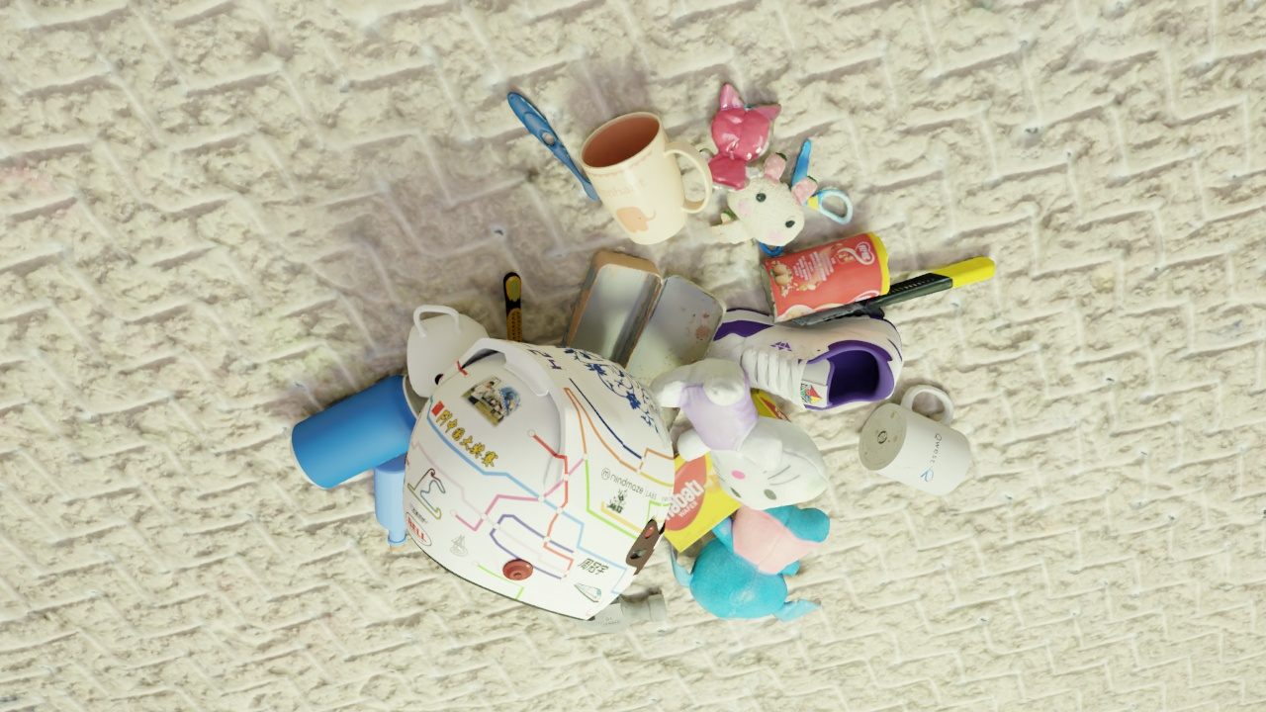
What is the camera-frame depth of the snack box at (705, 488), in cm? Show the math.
Edge pixels: (664, 527), (787, 418)
Physical span across the view ≈ 19.2 cm
Apparent span = √((787 - 664)² + (527 - 418)²) = 164 px
Focal length ≈ 910 px
Distance = focal length · physical span / apparent span = 910 · 19.2 / 164 = 106.5 cm
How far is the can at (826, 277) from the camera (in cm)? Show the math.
Edge pixels: (766, 292), (888, 260)
Physical span across the view ≈ 13.1 cm
Apparent span = √((888 - 766)² + (292 - 260)²) = 126 px
Distance = focal length · physical span / apparent span = 910 · 13.1 / 126 = 94.6 cm
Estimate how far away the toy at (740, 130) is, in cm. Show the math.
Edge pixels: (759, 105), (728, 188)
Physical span across the view ≈ 8.5 cm
Apparent span = √((759 - 728)² + (188 - 105)²) = 89 px
Distance = focal length · physical span / apparent span = 910 · 8.5 / 89 = 86.9 cm
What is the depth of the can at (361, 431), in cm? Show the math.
Edge pixels: (299, 464), (413, 407)
Physical span across the view ≈ 13.7 cm
Apparent span = √((413 - 299)² + (464 - 407)²) = 127 px
Distance = focal length · physical span / apparent span = 910 · 13.7 / 127 = 98.2 cm
